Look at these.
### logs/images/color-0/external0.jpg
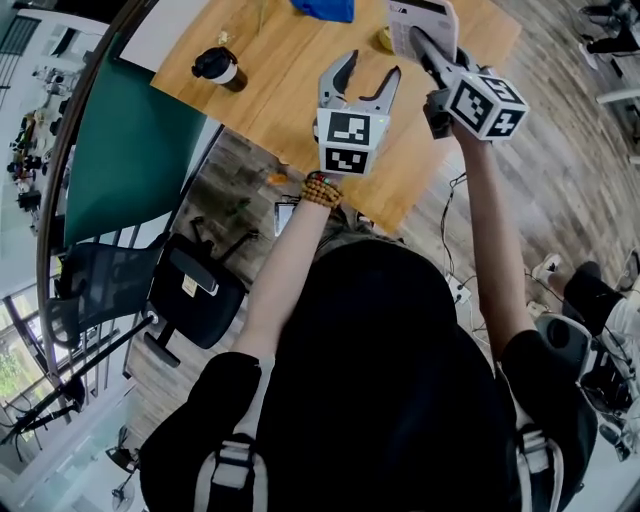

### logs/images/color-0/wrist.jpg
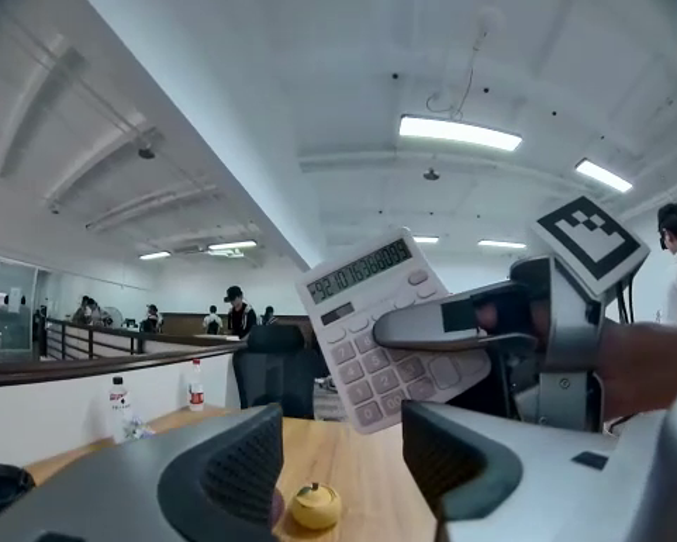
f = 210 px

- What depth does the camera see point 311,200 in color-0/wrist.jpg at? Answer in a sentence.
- Along the camera's viewing axis, point 311,200 in color-0/wrist.jpg is 3.57 m out.
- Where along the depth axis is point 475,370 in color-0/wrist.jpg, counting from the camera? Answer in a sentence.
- From the lens, point 475,370 in color-0/wrist.jpg is about 0.12 m away.
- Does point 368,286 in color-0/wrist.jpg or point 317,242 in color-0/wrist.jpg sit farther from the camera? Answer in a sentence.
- Of point 368,286 in color-0/wrist.jpg and point 317,242 in color-0/wrist.jpg, the more remote from the camera is point 317,242 in color-0/wrist.jpg.
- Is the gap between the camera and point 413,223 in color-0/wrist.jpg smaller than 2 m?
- No.
